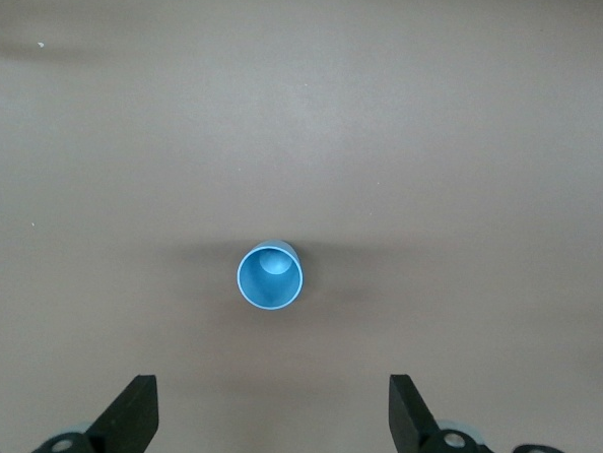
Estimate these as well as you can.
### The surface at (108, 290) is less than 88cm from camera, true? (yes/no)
Yes

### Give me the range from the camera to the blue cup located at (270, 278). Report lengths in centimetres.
55.8cm

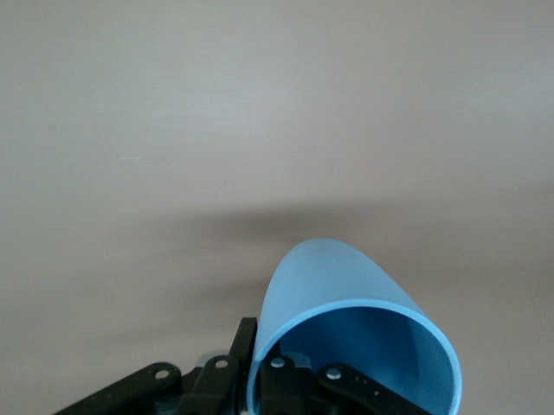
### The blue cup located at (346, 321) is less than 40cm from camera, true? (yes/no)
Yes

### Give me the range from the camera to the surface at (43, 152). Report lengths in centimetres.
26.2cm

